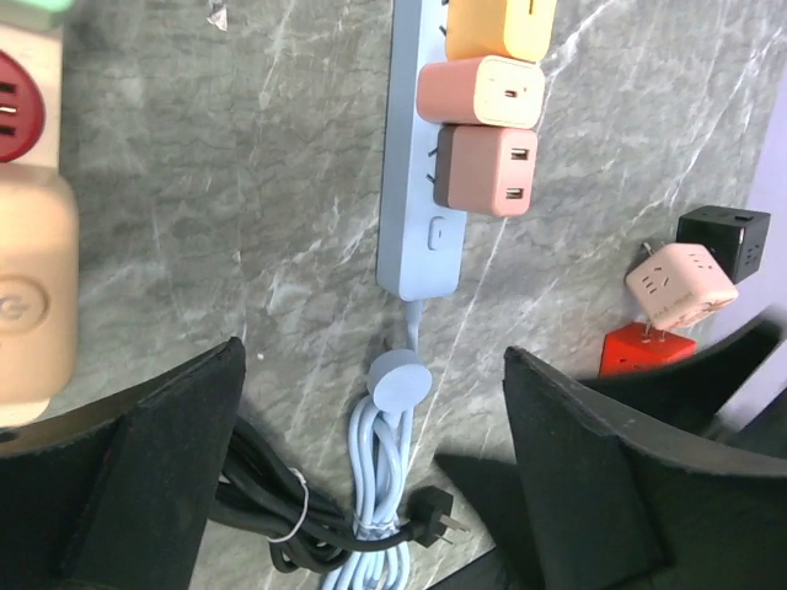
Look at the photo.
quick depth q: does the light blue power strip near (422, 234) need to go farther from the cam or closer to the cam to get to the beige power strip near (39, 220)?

Closer.

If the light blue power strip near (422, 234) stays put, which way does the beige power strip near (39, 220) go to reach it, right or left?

Right.

